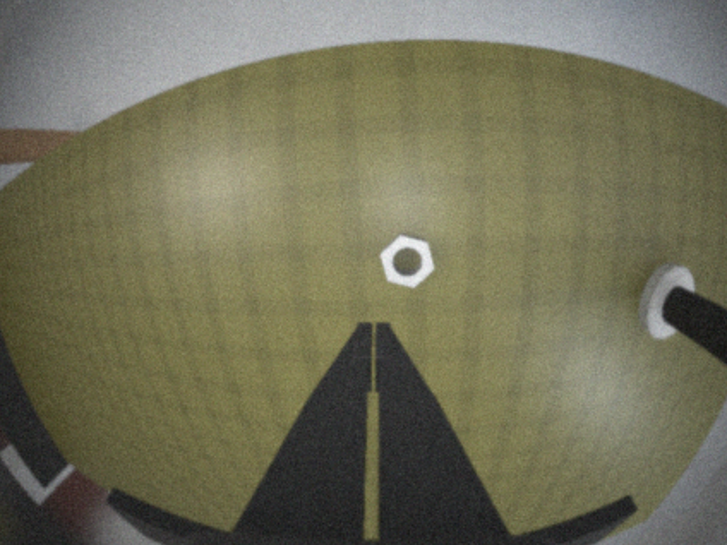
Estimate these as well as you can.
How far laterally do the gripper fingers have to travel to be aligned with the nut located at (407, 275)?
Right by 2.6 cm.
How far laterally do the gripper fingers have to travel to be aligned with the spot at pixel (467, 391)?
Right by 9.6 cm.
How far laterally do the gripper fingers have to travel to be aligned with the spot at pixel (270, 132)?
Left by 9.5 cm.
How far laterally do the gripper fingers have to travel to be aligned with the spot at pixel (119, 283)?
Left by 34.0 cm.
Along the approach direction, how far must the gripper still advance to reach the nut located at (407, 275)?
12.1 cm.
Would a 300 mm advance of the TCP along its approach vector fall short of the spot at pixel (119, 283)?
No.
